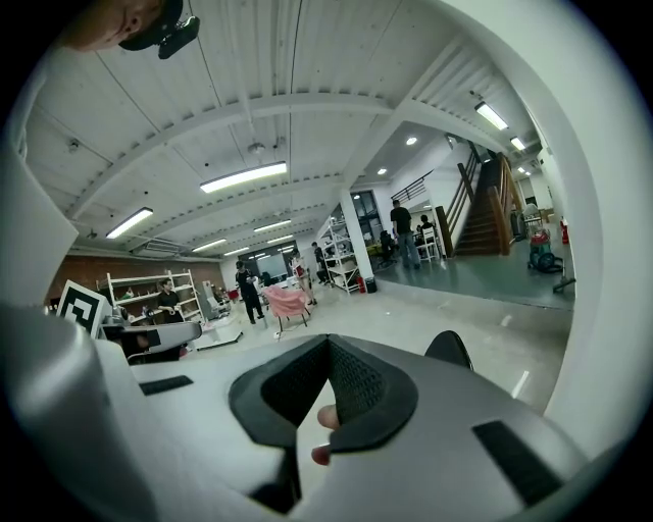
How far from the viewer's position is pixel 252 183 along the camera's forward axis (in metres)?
2.620

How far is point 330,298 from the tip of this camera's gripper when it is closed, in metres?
4.124

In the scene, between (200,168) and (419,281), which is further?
(419,281)

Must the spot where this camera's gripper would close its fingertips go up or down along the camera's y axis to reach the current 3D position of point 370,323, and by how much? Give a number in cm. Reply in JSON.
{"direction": "down", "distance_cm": 91.9}

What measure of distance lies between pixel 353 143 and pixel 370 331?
9.917 feet

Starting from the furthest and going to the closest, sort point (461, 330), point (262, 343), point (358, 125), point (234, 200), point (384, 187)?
point (384, 187) → point (234, 200) → point (262, 343) → point (358, 125) → point (461, 330)

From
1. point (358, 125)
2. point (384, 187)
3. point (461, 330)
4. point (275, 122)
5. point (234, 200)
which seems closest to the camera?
point (461, 330)

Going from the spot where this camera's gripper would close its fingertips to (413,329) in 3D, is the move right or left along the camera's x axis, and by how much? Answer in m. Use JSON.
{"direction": "right", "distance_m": 1.042}

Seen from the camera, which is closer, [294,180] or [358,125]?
[358,125]

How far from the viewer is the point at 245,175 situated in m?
1.729

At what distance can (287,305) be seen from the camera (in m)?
2.687

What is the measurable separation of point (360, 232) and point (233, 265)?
4606 millimetres

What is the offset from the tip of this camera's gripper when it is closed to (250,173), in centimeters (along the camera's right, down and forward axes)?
(-101.6, -115.9, 162.5)

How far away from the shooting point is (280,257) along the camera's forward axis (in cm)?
539.5

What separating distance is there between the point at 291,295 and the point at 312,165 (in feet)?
8.364

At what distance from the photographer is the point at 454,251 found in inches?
127.18

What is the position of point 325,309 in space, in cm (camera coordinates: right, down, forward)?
(-7.4, 113.0, 334.9)

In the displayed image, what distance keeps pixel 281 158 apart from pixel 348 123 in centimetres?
118.4

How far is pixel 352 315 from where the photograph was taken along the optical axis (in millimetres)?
2673

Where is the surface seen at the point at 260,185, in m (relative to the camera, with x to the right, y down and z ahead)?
(-1.385, -1.493, 2.798)

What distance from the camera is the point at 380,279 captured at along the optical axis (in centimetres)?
341.6

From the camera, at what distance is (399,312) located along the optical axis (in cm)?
222.5

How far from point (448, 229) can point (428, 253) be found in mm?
780

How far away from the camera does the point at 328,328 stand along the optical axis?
7.890 ft

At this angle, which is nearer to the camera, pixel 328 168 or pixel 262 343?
pixel 262 343

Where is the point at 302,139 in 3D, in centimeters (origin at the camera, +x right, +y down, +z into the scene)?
(-39.2, -175.4, 191.3)

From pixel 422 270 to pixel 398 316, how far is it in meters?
1.485
